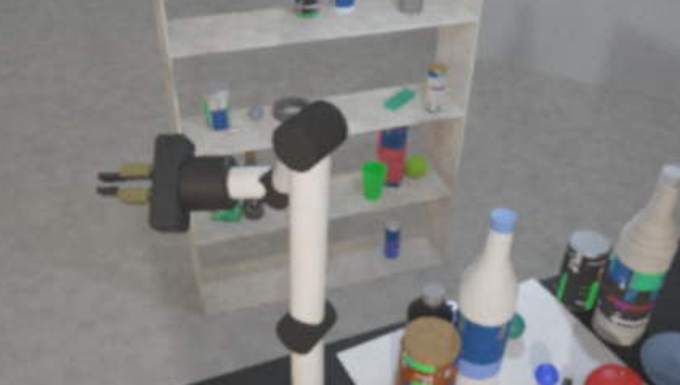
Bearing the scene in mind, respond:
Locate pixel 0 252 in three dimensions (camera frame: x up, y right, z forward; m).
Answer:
(-0.206, -1.144, 2.373)

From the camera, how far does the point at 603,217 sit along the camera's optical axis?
2.584 m

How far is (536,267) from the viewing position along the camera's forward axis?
2.354 meters

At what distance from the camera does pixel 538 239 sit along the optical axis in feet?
8.110

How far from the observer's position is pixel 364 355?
3.444ft

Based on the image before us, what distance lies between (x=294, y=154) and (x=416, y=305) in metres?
0.402

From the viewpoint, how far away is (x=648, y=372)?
3.268 ft

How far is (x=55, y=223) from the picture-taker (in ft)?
8.213

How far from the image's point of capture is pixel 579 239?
1089 millimetres

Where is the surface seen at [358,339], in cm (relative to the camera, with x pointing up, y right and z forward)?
(-22.9, 3.1, 107.8)

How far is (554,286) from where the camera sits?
1181 mm

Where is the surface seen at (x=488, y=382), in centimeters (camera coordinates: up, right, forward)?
(-26.8, 21.1, 97.2)

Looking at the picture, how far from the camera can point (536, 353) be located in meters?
1.057
